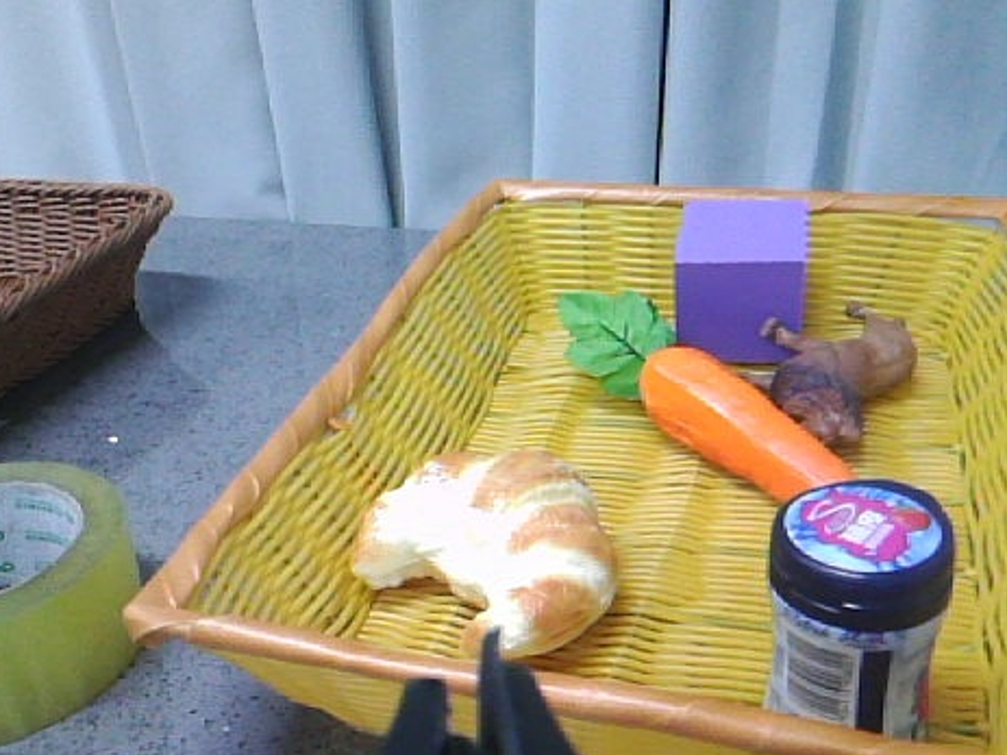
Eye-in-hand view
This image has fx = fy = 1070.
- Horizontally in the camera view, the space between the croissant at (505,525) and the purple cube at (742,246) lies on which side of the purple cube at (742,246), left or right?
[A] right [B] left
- [B] left
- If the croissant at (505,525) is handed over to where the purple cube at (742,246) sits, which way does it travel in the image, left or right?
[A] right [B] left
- [A] right
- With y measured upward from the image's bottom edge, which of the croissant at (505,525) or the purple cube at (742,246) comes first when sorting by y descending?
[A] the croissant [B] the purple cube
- [B] the purple cube
